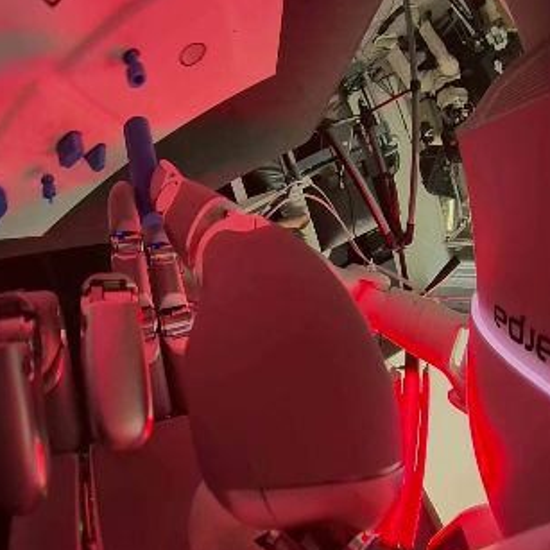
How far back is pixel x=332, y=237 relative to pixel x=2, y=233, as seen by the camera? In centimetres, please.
139 cm
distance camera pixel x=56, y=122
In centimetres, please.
11 cm
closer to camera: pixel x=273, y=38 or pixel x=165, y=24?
pixel x=165, y=24
